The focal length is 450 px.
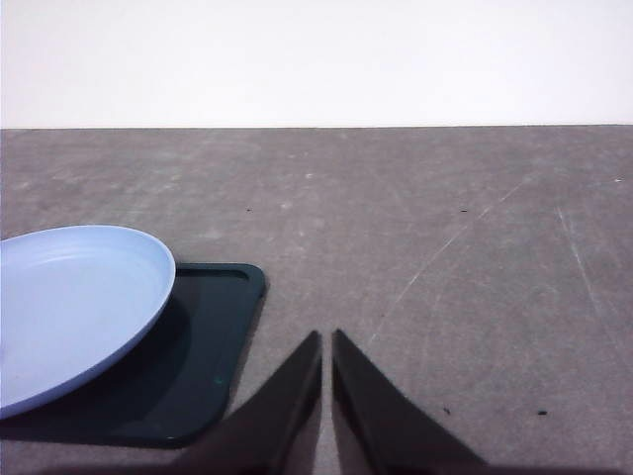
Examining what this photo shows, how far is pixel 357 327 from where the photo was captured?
1.047 ft

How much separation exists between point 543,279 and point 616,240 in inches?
4.19

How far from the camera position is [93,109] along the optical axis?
74.4 centimetres

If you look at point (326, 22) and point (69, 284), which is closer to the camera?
point (69, 284)

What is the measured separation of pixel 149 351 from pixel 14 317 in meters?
0.12

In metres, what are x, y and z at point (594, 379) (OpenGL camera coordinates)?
(0.164, -0.087, -0.273)

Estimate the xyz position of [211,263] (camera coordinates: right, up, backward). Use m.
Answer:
(-0.097, -0.023, -0.380)

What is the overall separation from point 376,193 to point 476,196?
4.32 inches

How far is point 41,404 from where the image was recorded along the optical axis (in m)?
0.24

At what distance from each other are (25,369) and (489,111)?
0.67 metres

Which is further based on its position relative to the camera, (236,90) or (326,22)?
(236,90)

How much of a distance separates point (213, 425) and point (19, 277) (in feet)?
0.75

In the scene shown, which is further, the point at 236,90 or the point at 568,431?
the point at 236,90

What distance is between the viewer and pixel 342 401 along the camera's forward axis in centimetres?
9.2

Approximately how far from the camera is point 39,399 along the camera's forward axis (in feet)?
0.77

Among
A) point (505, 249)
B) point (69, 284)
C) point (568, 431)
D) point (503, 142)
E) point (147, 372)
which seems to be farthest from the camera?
point (503, 142)

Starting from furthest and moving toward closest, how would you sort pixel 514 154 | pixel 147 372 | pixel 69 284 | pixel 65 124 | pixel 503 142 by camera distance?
pixel 65 124 > pixel 503 142 > pixel 514 154 > pixel 69 284 > pixel 147 372

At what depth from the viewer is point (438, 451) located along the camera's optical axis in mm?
68

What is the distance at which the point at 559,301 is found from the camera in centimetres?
33.8

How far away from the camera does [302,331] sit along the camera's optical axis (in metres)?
0.32

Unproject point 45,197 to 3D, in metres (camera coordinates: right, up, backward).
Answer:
(-0.325, 0.045, -0.522)

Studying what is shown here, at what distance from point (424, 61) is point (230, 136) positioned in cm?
31.6

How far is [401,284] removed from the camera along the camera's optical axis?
1.184 feet
